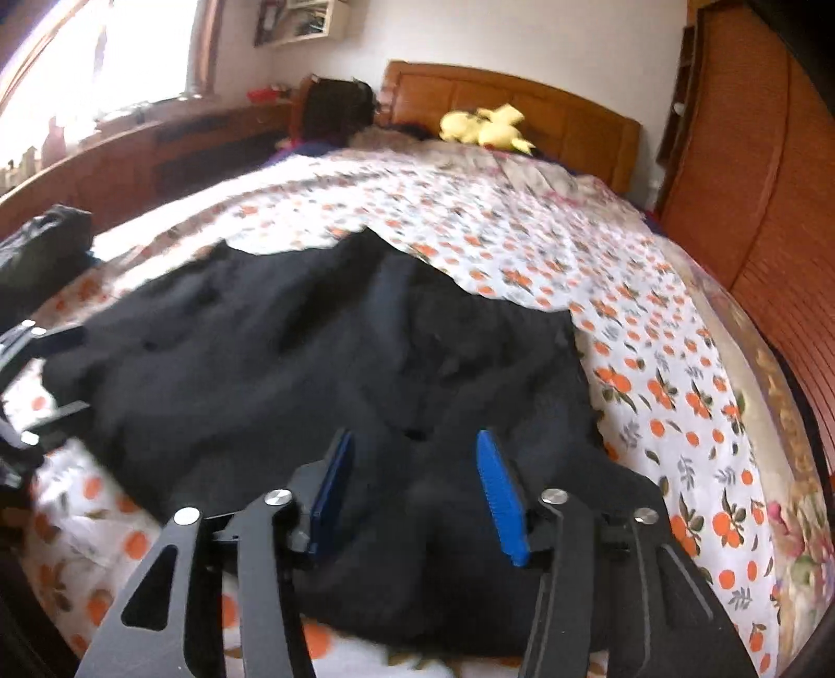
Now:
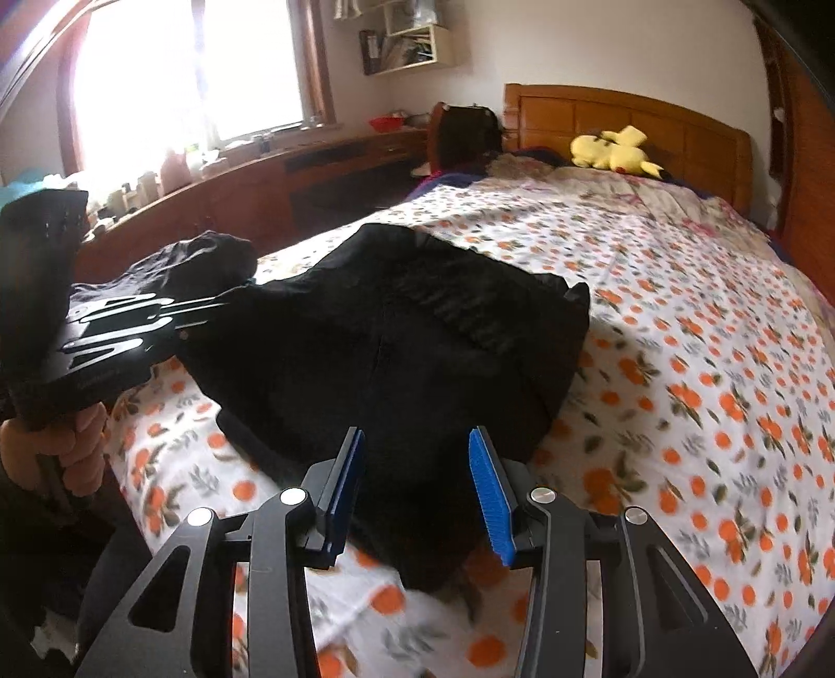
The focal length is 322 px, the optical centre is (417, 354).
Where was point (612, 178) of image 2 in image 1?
[478, 152]
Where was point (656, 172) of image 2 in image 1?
[527, 149]
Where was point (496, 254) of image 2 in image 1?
[316, 214]
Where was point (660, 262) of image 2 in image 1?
[500, 223]
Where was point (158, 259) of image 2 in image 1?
[18, 238]
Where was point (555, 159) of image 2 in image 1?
[423, 133]
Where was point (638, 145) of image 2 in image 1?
[513, 123]
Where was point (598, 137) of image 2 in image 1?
[472, 114]
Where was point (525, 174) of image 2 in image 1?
[386, 146]
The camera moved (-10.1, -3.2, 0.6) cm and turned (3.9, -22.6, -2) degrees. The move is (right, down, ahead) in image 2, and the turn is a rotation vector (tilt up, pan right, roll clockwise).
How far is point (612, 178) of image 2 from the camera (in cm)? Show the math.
Match in image 1: (478, 152)
Lens distortion: too large to triangulate
Depth by eye ≈ 107.6 cm
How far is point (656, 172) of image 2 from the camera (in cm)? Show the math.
Match in image 1: (527, 149)
Lens distortion: too large to triangulate
Depth by eye ≈ 96.2 cm
